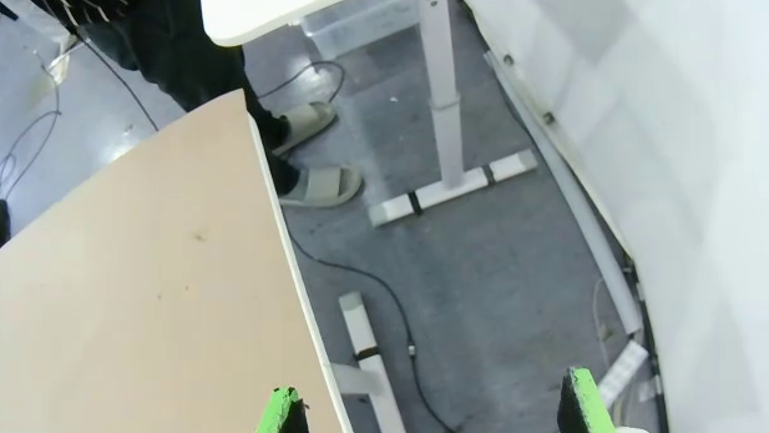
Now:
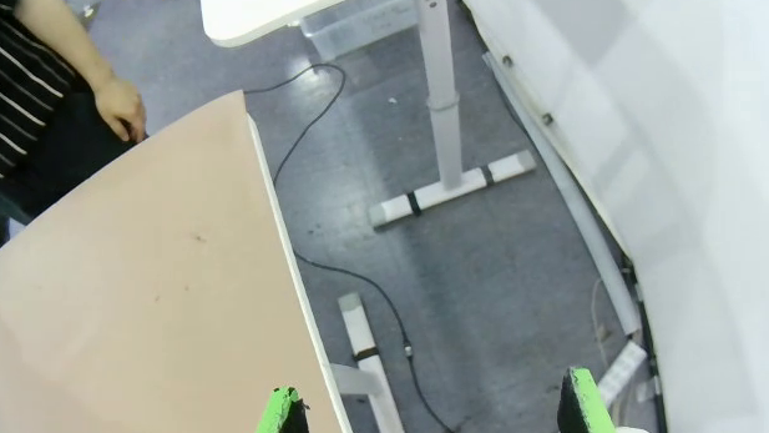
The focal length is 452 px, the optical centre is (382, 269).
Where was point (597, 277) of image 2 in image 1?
[599, 276]
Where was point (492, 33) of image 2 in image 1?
[493, 31]
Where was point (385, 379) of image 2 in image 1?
[387, 379]
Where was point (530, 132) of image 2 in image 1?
[531, 132]
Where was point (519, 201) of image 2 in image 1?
[520, 200]
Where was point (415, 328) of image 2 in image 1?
[417, 327]
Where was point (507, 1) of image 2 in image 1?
[508, 0]
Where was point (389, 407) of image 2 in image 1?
[390, 406]
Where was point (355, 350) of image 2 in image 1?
[356, 349]
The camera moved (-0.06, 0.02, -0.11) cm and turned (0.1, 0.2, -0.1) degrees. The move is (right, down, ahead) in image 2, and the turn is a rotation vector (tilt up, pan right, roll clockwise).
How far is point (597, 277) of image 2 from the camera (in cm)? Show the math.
In image 1: (599, 276)
Lens distortion: too large to triangulate
Depth by eye ≈ 114.3 cm
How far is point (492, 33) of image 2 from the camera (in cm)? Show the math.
In image 1: (493, 31)
Lens distortion: too large to triangulate
Depth by eye ≈ 128.8 cm
